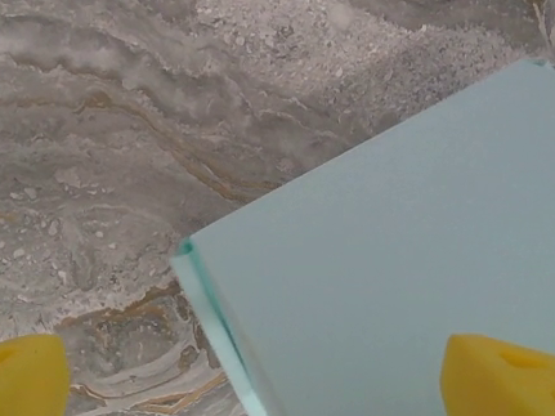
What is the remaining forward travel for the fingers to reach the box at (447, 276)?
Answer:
Roughly 3.9 centimetres.
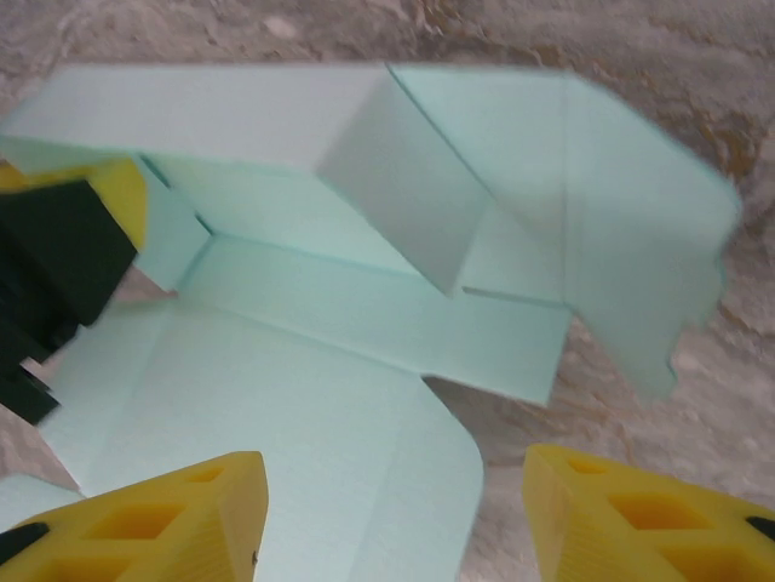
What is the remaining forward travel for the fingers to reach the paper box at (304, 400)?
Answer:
Roughly 8.9 centimetres.
